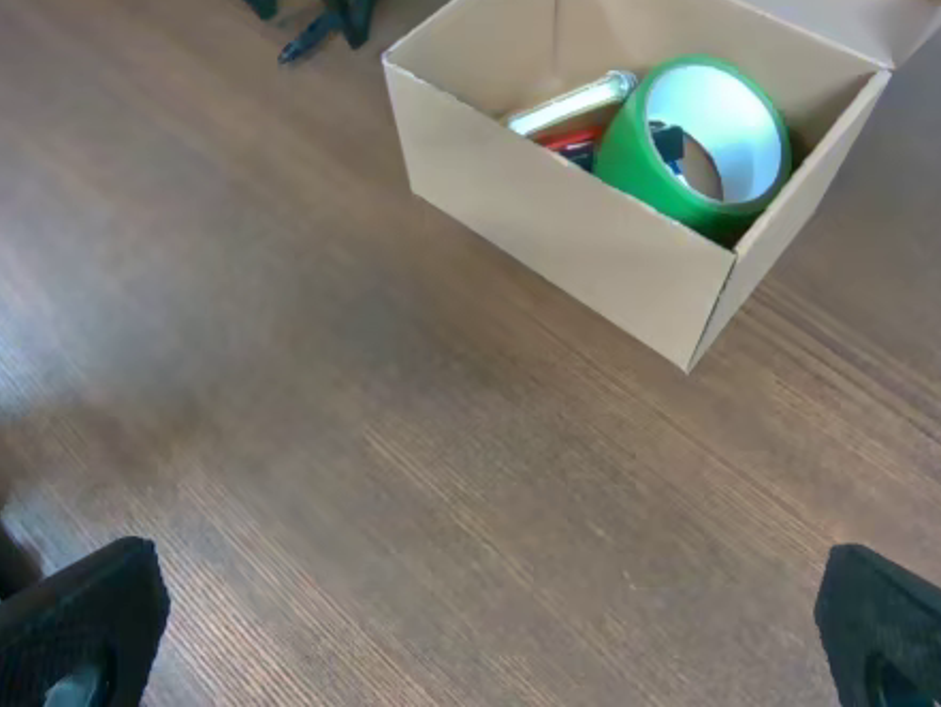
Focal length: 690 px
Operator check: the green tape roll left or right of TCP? right
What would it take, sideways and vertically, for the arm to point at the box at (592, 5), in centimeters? right 5.4; up 7.1
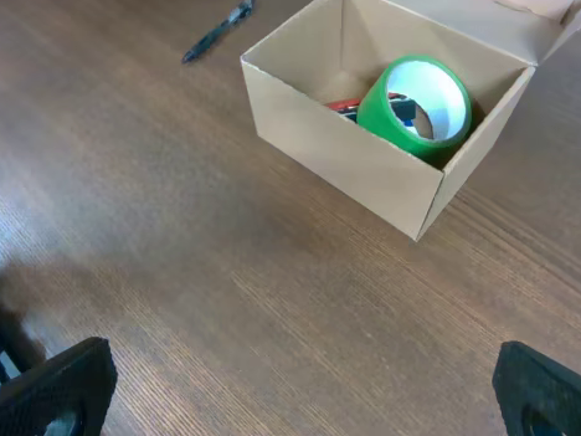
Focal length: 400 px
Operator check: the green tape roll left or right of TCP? right
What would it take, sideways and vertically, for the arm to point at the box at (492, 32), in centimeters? right 15.6; up 6.8
